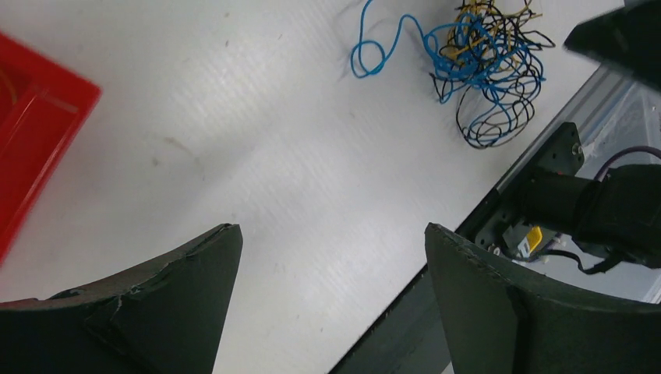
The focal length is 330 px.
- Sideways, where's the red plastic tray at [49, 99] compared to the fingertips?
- left by 12.2 centimeters
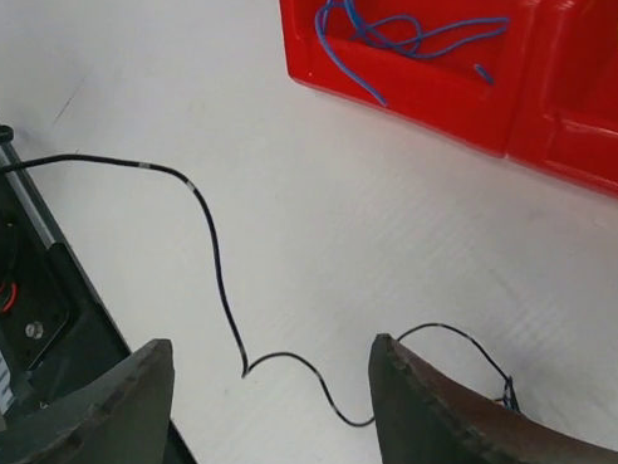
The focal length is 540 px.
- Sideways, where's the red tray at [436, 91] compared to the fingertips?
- right by 7.1 centimeters
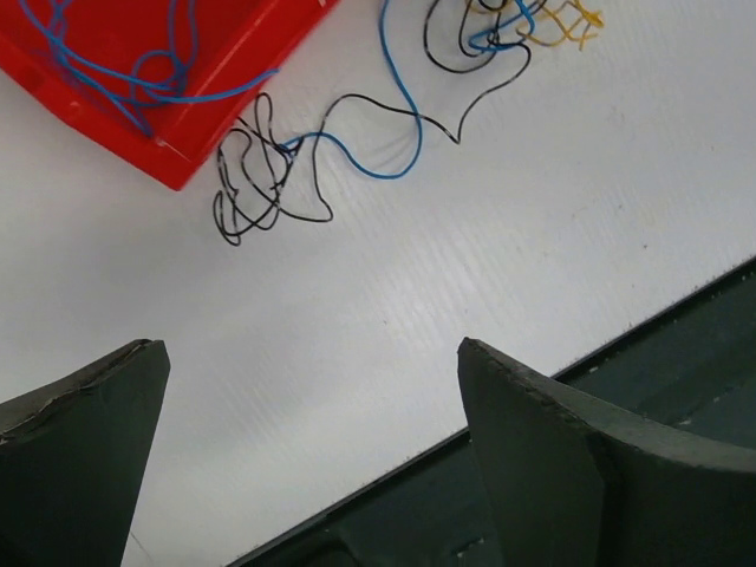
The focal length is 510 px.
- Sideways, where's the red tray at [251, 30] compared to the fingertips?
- left by 2.4 centimeters
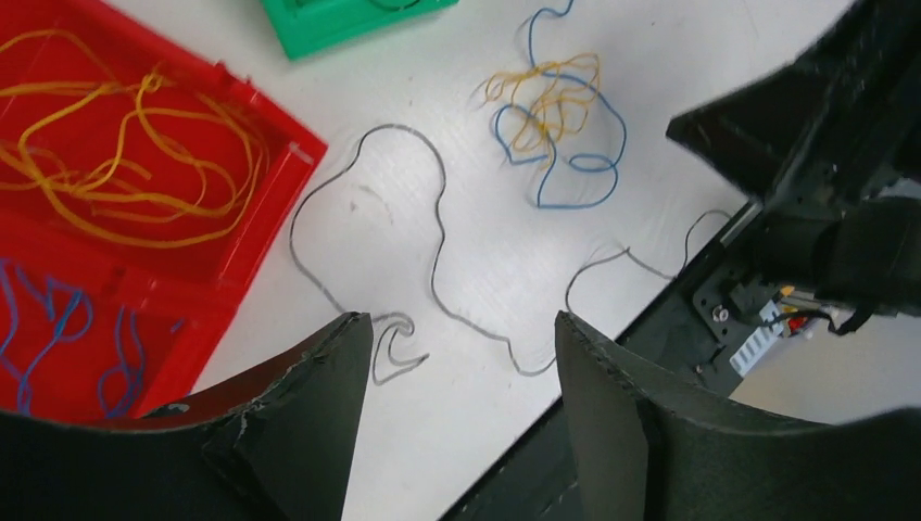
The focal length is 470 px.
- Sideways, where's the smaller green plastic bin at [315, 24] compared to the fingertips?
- left by 8.9 centimeters
